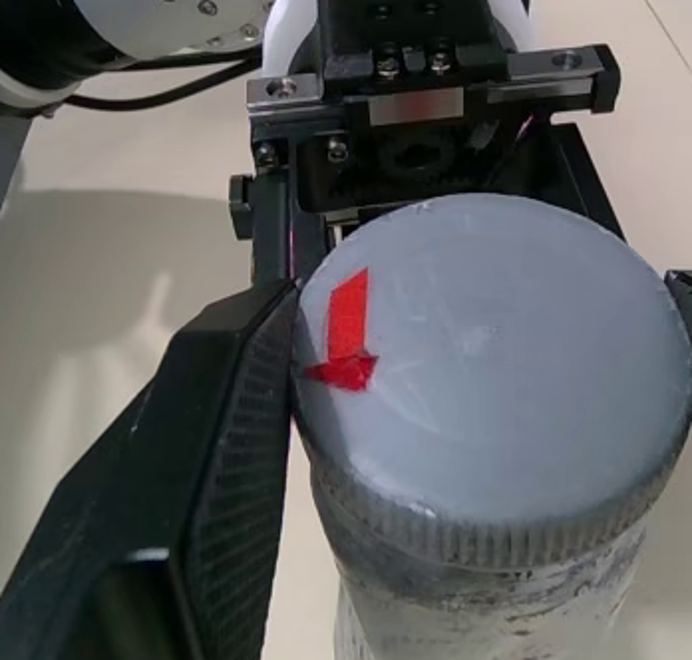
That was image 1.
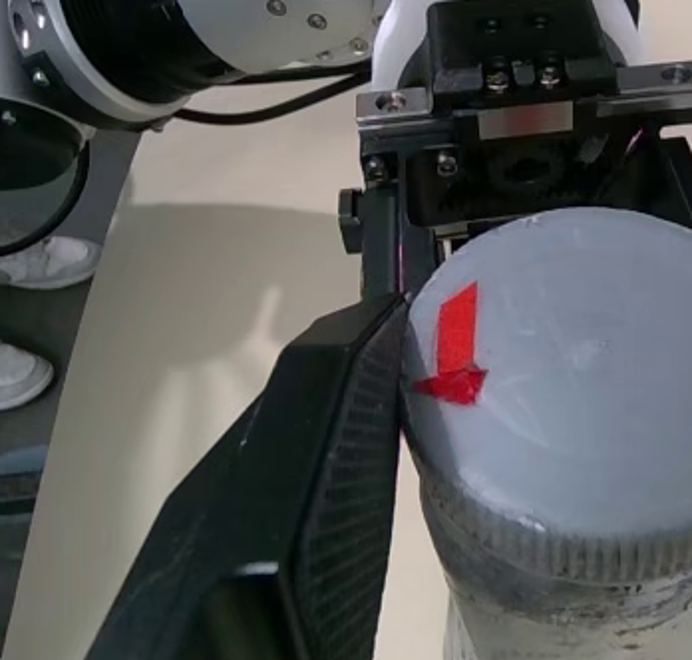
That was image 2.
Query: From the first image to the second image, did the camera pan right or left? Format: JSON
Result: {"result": "left"}
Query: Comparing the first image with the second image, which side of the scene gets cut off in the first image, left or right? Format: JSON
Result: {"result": "left"}
